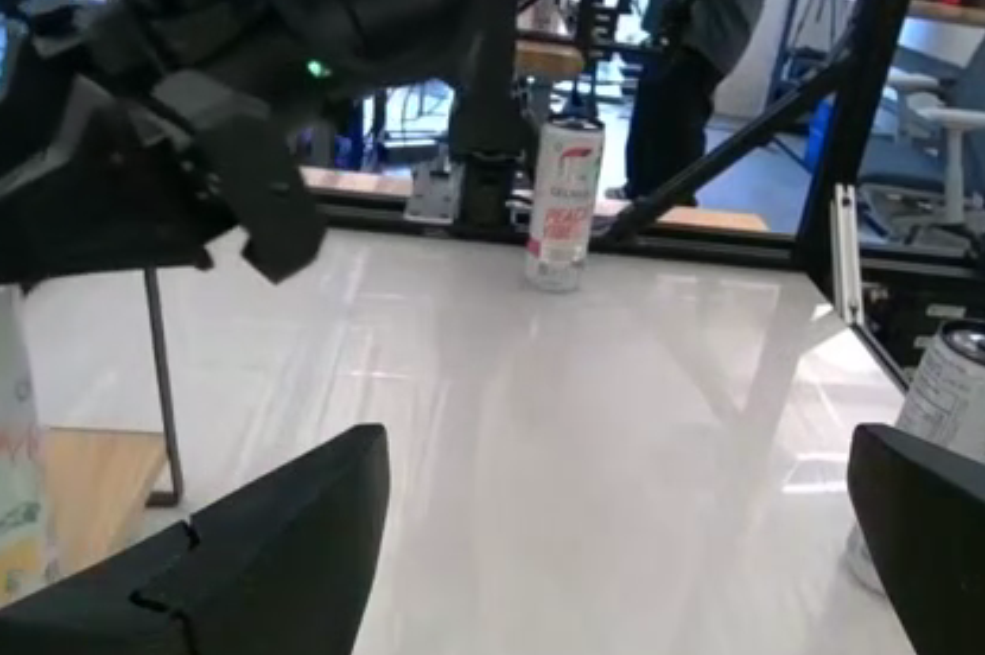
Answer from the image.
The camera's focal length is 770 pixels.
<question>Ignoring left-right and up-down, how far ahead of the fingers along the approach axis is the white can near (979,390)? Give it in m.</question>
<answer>Something like 0.234m.</answer>
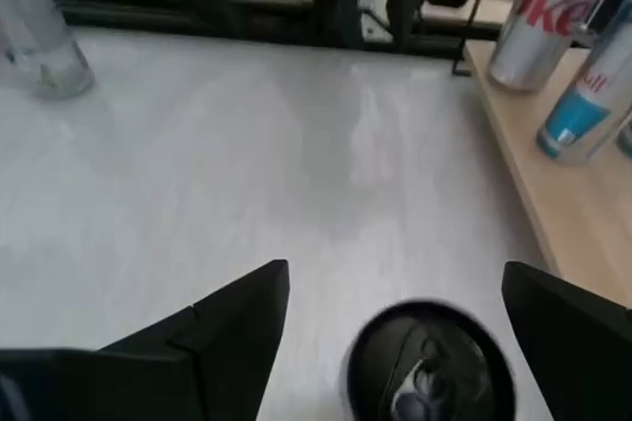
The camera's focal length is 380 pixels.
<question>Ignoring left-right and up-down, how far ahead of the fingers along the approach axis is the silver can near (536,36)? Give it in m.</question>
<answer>Something like 0.287m.</answer>
